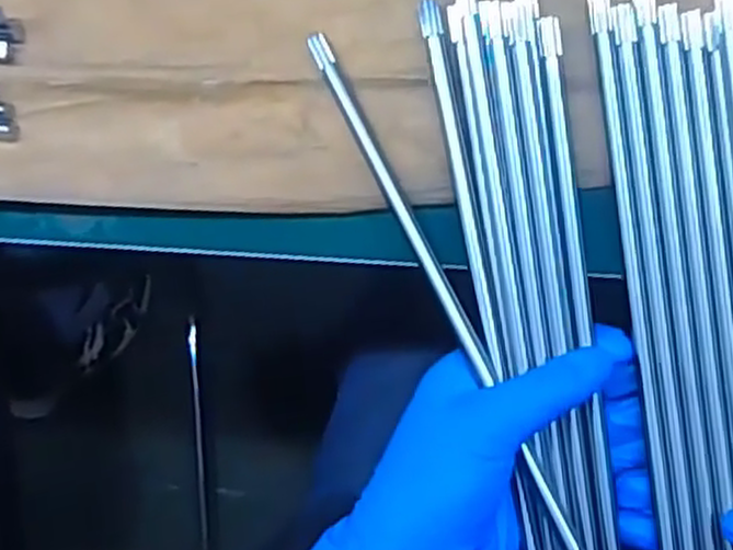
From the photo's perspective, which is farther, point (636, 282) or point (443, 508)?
point (636, 282)

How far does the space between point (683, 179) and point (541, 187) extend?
54 mm

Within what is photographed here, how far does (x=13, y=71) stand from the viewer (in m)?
0.377

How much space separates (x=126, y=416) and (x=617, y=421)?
40.01 inches

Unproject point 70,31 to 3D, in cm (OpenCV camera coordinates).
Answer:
(-12.1, -10.0, 36.7)

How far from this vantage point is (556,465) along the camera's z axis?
12.44 inches

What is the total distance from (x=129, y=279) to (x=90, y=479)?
32.4cm

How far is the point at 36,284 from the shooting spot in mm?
867

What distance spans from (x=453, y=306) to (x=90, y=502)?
1047mm

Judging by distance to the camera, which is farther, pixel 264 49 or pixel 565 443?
pixel 264 49

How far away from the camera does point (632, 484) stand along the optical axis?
325 millimetres

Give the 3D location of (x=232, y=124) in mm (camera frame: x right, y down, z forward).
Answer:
(-53, -61, 353)

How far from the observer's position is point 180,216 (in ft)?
1.172

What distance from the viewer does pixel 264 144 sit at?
1.144 ft

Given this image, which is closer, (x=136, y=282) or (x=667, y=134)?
(x=667, y=134)

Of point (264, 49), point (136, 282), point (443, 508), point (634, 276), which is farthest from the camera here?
point (136, 282)

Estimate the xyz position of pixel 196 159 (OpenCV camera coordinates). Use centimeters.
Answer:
(-6.8, -4.7, 35.4)

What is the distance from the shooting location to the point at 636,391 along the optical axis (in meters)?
0.318

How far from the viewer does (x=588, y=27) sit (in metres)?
0.315

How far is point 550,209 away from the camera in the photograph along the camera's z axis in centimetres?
31.5

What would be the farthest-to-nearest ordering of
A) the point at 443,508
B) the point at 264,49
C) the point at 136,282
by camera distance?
the point at 136,282, the point at 264,49, the point at 443,508

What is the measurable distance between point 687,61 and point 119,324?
35.97 inches

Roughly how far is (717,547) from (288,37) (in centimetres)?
26.3
